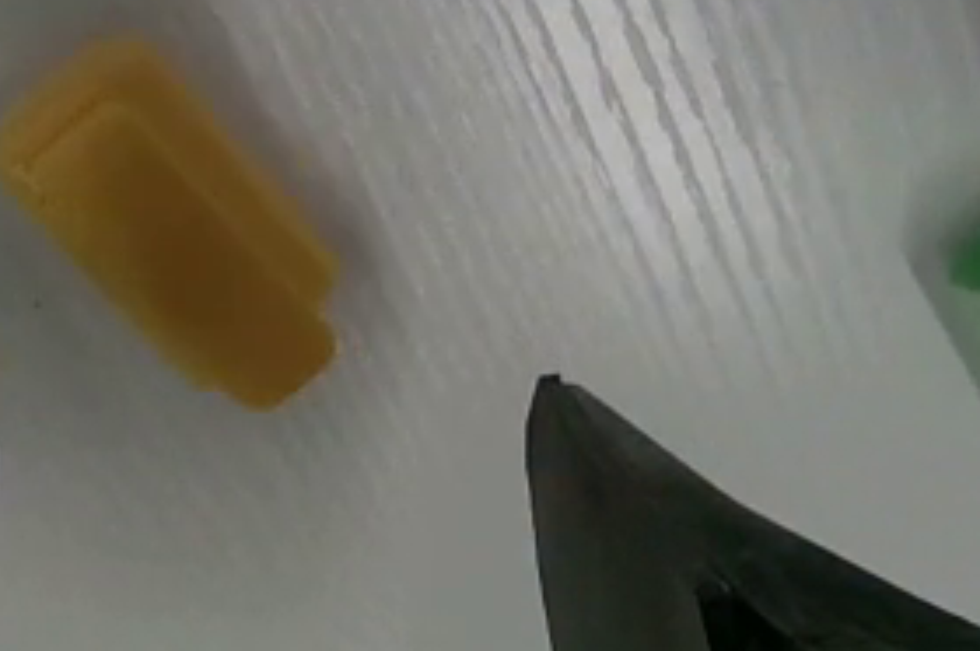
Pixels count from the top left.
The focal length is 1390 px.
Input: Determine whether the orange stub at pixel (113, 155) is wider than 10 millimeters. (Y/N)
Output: Y
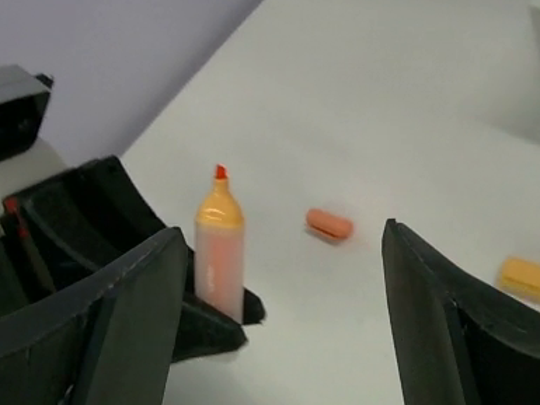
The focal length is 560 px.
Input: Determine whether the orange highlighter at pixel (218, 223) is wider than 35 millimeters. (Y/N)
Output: N
